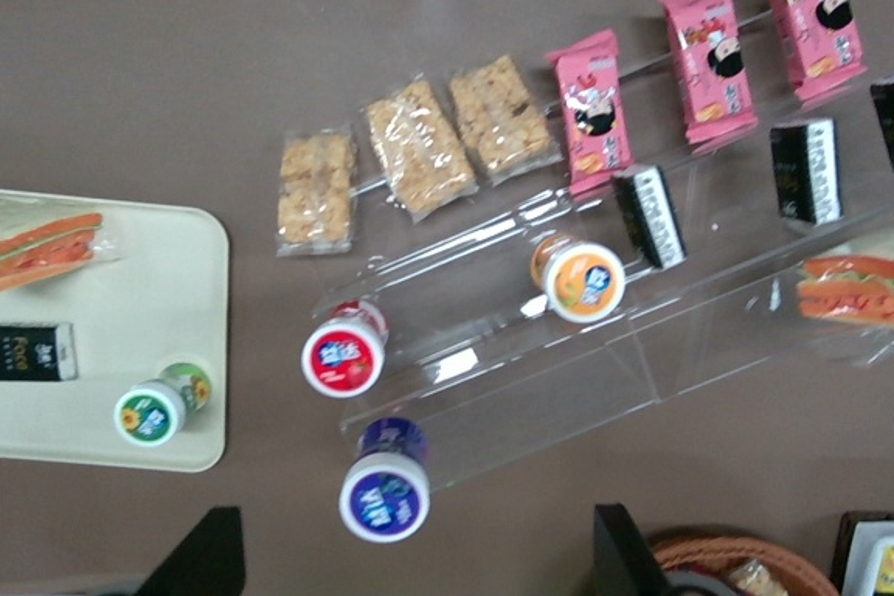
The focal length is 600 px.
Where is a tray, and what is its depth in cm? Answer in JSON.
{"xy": [131, 304], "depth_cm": 57.5}
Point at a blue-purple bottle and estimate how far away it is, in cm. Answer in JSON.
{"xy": [385, 494], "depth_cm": 37.0}
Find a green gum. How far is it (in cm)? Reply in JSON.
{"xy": [151, 412], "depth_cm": 51.1}
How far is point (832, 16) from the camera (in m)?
0.477
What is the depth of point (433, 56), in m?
0.537
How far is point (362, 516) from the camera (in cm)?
37.3
